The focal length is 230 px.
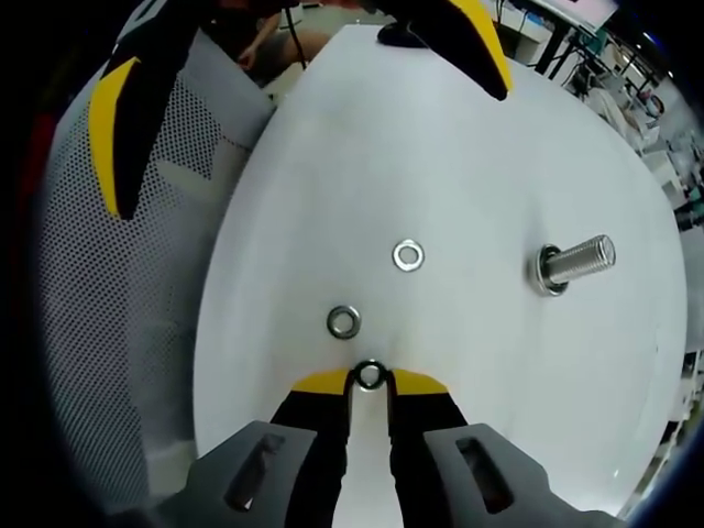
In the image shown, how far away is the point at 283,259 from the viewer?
0.456ft

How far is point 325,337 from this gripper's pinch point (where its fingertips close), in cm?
3.3

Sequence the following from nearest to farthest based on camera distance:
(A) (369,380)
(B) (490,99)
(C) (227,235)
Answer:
(A) (369,380) < (C) (227,235) < (B) (490,99)

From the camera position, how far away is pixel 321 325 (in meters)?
0.130

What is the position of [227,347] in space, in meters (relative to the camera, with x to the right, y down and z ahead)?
(-0.085, 0.050, 0.127)

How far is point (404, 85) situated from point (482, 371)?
0.841 ft

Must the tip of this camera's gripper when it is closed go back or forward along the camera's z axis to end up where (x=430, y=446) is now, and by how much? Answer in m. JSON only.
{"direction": "back", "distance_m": 0.074}

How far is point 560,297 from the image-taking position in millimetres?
130

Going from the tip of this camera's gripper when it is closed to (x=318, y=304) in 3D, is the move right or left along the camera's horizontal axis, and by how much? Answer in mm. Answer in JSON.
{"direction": "left", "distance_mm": 28}

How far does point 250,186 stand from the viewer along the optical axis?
0.499 feet

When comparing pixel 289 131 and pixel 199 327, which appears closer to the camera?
pixel 199 327

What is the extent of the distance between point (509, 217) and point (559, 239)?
2.23 inches

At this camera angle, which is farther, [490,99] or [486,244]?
[490,99]

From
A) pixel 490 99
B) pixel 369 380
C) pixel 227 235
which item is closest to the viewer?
pixel 369 380

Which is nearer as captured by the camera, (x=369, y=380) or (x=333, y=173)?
(x=369, y=380)

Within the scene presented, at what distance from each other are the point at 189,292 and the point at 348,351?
0.137 meters

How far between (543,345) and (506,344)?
0.124 ft

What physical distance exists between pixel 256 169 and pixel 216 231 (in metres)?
0.059

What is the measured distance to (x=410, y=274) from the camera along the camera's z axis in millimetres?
136

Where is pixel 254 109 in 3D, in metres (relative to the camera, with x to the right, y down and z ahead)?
(-0.096, -0.146, 0.160)

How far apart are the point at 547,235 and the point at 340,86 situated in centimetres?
23.1

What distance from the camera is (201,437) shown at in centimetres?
11.1

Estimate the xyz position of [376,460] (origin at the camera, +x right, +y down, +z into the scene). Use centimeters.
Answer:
(1.1, 12.0, 11.0)

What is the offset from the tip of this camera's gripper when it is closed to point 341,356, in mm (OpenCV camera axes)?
(-14, -12, 0)

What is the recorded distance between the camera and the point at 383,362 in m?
0.125

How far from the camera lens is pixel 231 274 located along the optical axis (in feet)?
0.451

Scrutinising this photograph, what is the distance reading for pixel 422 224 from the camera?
5.61 inches
